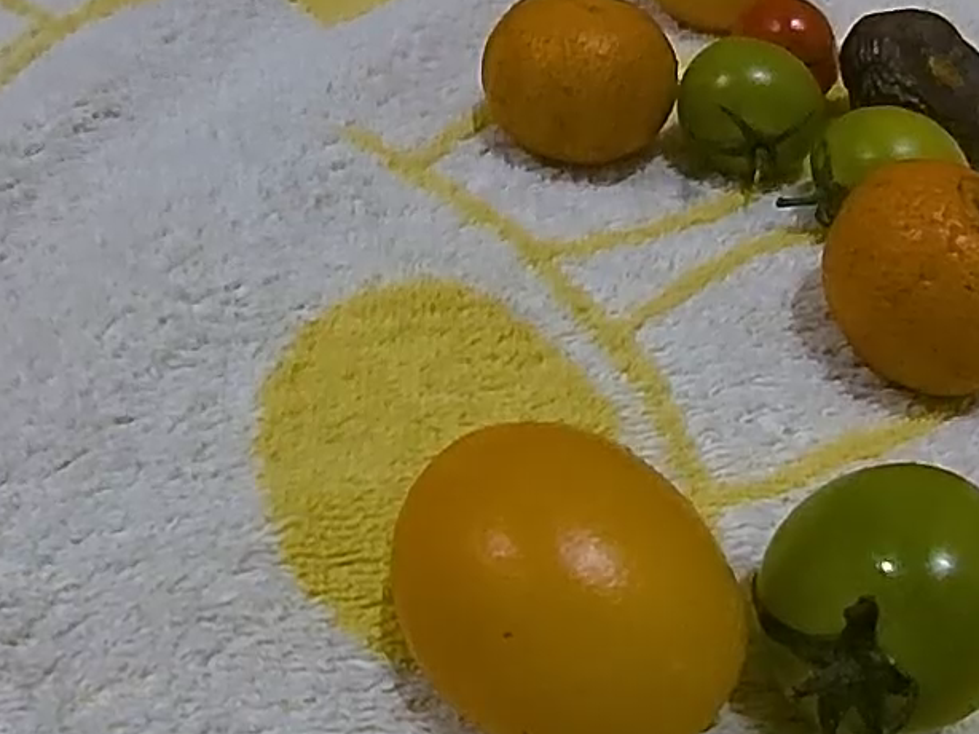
To get to the orange-yellow fruit located at <933, 270> in this view, which way must the yellow-orange tomato located at <562, 587> slide, left or right? -> right
Relative position in the image: is the green tomato located at <890, 594> right or left of the yellow-orange tomato located at <562, 587>? -> right
Is the yellow-orange tomato located at <562, 587> too wide to fit in the gripper, which opens to 20 mm? -> yes
To put the orange-yellow fruit located at <933, 270> at the green tomato located at <890, 594>, which way in the frame must it move? Answer with up or down. -> down
To get to the yellow-orange tomato located at <562, 587>, what vertical direction in the photo does the orange-yellow fruit located at <933, 270> need to move in? -> down
